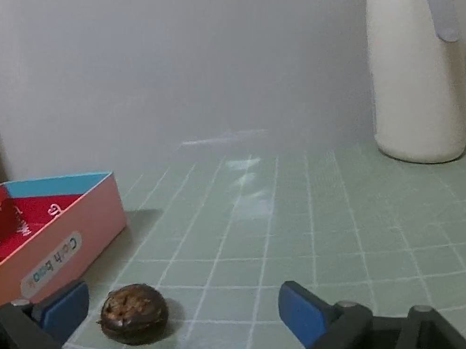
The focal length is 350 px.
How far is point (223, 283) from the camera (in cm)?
23.2
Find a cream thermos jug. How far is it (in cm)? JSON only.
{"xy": [416, 58], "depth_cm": 28.2}
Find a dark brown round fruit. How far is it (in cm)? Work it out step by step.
Position in the image: (134, 313)
Opposite edges: (104, 303), (166, 324)
Span in pixels = √((166 − 104)² + (324 − 303)²) = 65 px
True span ≈ 3.8 cm
Depth = focal length × true span / span in pixels = 350 × 3.8 / 65 = 20.5 cm
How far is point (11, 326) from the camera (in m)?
0.08
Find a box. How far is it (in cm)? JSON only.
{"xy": [48, 228], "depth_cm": 23.8}
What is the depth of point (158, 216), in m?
0.35
